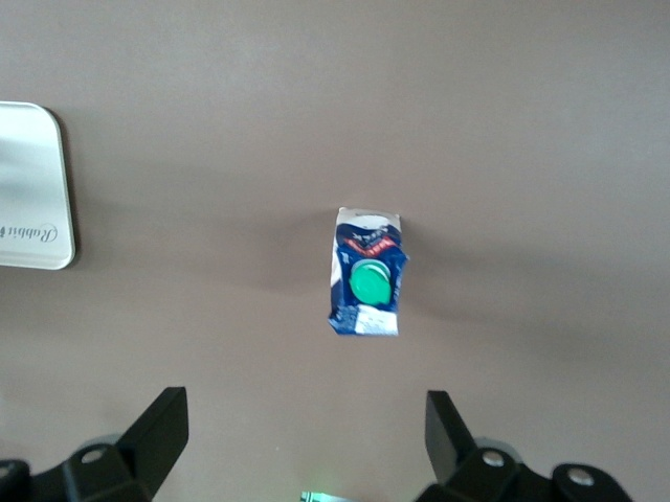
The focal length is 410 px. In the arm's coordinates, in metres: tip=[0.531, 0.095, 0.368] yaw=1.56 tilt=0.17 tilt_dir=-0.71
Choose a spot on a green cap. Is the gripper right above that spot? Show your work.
Green cap: pixel (371, 276)
Where the gripper would land: (345, 273)
Error right in the image ≈ 0.022 m
Error up in the image ≈ 0.000 m
Image right, in the arm's axes = (cos(yaw), sin(yaw)) = (cos(1.56), sin(1.56)) = (0.011, 1.000)
Image up, in the arm's axes = (-sin(yaw), cos(yaw)) = (-1.000, 0.011)
Move = error right × image right + error up × image up = 0.022 × (0.011, 1.000) + 0.000 × (-1.000, 0.011) = (0.000, 0.022) m
Goal = tip + move = (0.531, 0.095) + (0.000, 0.022) = (0.531, 0.117) m
Length of the move = √(0.000² + 0.022²) = 0.022 m
Lined up (within 0.02 m)? 0.022 ≥ 0.02, so no
